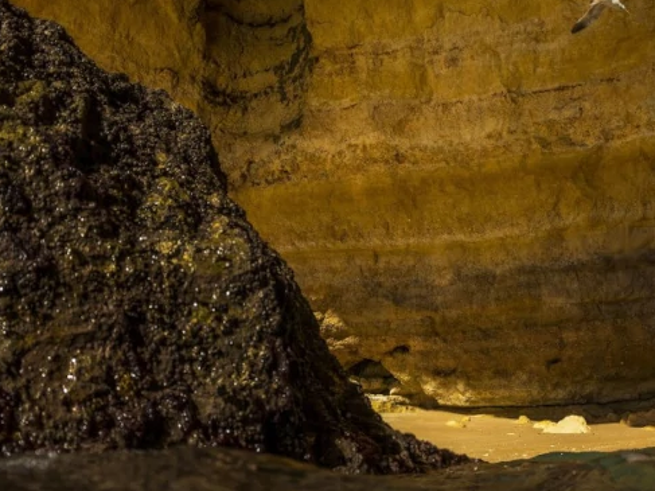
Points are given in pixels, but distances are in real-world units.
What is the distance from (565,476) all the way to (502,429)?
2.85m

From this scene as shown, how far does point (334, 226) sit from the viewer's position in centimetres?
827

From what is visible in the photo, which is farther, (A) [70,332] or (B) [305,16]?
(B) [305,16]

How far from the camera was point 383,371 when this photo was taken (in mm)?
8202

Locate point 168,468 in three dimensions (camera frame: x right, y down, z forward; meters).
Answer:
(-0.38, 0.53, 2.86)

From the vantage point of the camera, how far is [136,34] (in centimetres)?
901

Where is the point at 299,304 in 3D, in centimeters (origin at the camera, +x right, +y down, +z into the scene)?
(-8, 17, 346)

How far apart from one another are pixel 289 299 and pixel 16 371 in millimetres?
774

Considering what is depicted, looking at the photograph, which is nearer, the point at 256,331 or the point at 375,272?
the point at 256,331

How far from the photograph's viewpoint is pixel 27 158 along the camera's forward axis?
10.7 feet

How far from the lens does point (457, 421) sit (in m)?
7.18

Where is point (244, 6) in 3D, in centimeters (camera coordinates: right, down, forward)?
(-64, -185, 929)

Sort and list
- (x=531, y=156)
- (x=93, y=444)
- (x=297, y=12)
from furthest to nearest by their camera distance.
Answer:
(x=297, y=12) > (x=531, y=156) > (x=93, y=444)

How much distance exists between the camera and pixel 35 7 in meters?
8.92

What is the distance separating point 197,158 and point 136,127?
8.2 inches

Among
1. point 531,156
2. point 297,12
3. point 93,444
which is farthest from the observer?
point 297,12

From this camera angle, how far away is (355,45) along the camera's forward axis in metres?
8.39

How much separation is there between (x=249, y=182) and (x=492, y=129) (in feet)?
5.94

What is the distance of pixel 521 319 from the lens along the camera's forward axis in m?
7.65

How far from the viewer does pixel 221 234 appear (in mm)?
3318

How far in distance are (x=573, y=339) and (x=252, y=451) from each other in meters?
4.93

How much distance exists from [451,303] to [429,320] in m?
0.19
